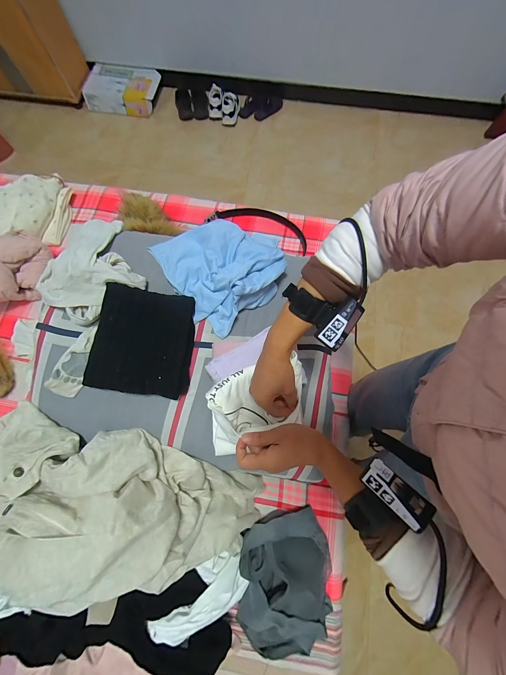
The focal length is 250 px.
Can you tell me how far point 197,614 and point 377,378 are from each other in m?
0.633

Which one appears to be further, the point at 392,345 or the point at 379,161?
the point at 379,161

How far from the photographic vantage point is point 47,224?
0.837 m

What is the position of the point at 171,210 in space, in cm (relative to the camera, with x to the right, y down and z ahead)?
(-28.8, -44.8, 89.3)

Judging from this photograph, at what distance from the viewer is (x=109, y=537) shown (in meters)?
0.383

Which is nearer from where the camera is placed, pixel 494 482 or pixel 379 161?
pixel 494 482

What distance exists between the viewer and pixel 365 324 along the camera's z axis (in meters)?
1.327

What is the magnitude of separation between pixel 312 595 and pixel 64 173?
2.117 m

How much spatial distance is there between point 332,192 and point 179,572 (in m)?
1.709

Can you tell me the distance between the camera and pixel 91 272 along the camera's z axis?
1.552ft

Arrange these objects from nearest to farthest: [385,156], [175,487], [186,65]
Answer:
[175,487] → [186,65] → [385,156]

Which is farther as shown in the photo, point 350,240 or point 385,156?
point 385,156

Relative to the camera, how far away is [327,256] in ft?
1.059

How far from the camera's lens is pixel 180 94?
1478 mm

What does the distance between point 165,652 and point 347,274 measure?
0.772 m

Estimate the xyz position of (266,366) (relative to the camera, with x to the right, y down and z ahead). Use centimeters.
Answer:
(1.9, 4.0, 36.5)

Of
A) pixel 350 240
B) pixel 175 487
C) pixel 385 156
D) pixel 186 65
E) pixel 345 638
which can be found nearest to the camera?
pixel 350 240

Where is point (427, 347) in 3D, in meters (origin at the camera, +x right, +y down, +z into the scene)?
(0.870, 0.046, 1.271)

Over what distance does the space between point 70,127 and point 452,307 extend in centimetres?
230.6

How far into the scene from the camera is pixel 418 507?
262 millimetres

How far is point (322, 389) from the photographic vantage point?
1.759ft

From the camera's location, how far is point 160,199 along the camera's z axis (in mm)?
887

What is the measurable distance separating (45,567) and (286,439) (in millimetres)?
387
